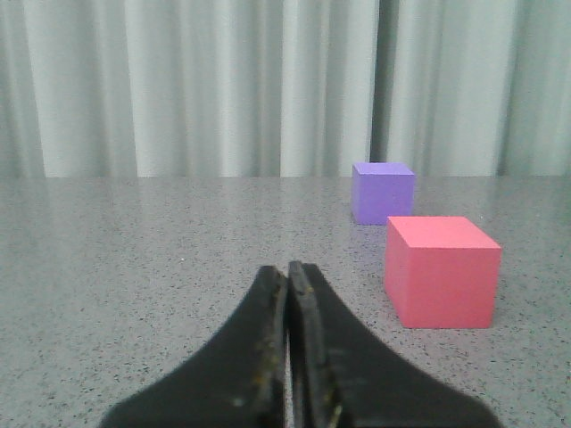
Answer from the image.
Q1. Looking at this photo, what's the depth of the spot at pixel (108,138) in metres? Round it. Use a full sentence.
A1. Looking through the camera, the spot at pixel (108,138) is about 0.73 m away.

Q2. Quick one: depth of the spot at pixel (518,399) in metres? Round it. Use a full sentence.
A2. Measured from the camera, the spot at pixel (518,399) is 0.24 m away.

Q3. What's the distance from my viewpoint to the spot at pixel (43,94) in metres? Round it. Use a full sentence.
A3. From the viewpoint of this photo, the spot at pixel (43,94) is 0.66 m away.

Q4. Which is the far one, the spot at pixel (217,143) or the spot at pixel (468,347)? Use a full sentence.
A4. Of the spot at pixel (217,143) and the spot at pixel (468,347), the one farther from the camera is the spot at pixel (217,143).

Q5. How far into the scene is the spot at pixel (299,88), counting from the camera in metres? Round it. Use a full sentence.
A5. Looking through the camera, the spot at pixel (299,88) is about 0.68 m away.

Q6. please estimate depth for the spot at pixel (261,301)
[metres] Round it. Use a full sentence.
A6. The scene depth at the spot at pixel (261,301) is 0.09 m.

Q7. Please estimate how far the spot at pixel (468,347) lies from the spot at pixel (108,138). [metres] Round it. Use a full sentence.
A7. The spot at pixel (108,138) lies at a distance from the spot at pixel (468,347) of about 0.64 m.

